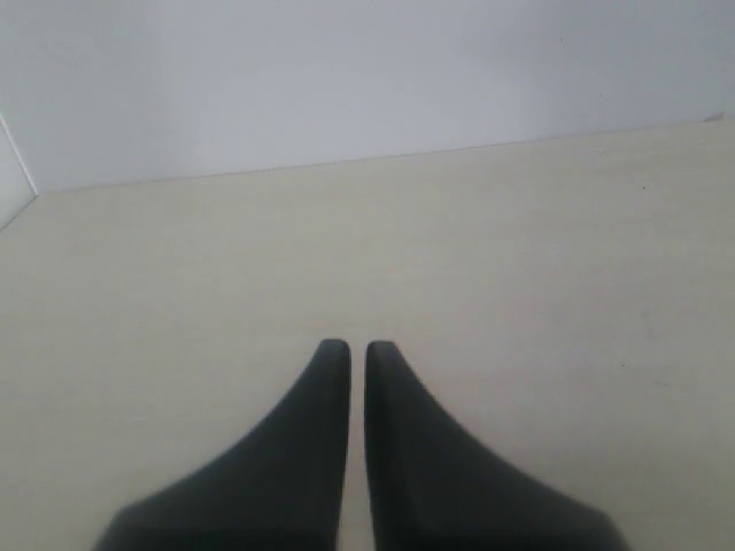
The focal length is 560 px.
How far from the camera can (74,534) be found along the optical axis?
300mm

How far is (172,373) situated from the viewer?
0.396 meters

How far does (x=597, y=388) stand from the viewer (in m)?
0.339

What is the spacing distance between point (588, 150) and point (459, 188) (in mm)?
158

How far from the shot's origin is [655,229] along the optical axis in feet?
1.558

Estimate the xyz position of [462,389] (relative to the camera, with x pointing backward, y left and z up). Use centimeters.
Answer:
(-35.0, -6.0, -8.7)

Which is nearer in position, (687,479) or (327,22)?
(687,479)

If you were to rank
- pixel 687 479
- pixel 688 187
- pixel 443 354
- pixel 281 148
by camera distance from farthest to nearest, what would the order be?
pixel 281 148, pixel 688 187, pixel 443 354, pixel 687 479

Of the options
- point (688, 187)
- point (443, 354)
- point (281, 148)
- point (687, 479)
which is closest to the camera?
point (687, 479)

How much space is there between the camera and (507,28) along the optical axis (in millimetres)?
581

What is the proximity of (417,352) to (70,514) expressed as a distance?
221 millimetres

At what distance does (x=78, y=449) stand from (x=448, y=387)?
0.754 ft

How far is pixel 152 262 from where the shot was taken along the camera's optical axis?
529 mm

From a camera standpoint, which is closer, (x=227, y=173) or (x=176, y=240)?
(x=176, y=240)

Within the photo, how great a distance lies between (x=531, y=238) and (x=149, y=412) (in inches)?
12.83

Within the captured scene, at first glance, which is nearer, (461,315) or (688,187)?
(461,315)

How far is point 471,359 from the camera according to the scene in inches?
14.61

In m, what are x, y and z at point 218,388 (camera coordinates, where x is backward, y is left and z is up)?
(-0.377, 0.097, -0.092)

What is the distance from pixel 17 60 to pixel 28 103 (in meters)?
0.048

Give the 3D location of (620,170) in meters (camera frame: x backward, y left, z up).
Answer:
(-0.572, -0.256, 0.080)

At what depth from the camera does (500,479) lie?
0.067m

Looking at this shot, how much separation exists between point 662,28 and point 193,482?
0.663 meters

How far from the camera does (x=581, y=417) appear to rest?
323mm
